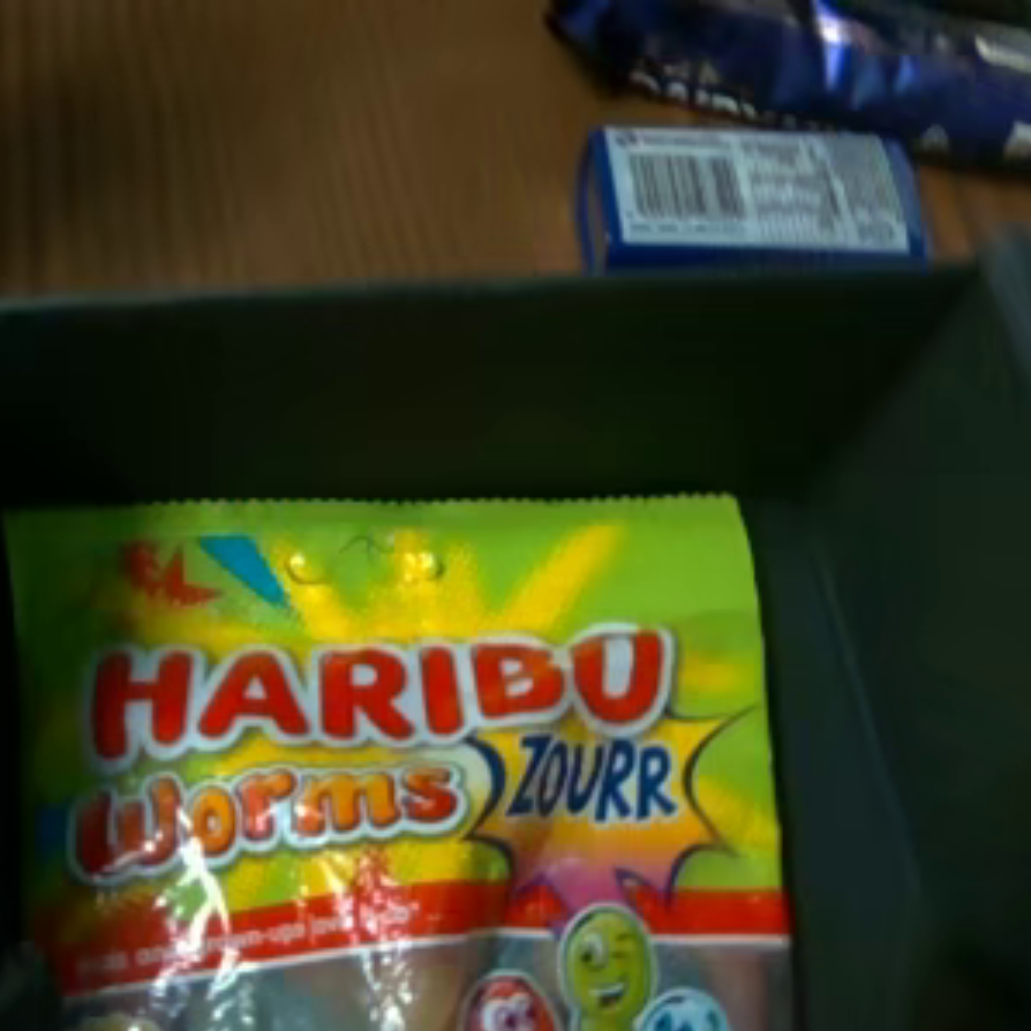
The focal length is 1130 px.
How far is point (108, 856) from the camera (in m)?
0.188
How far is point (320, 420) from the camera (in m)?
0.194
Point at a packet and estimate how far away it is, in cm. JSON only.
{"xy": [403, 887], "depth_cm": 19.0}
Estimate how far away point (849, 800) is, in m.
0.213
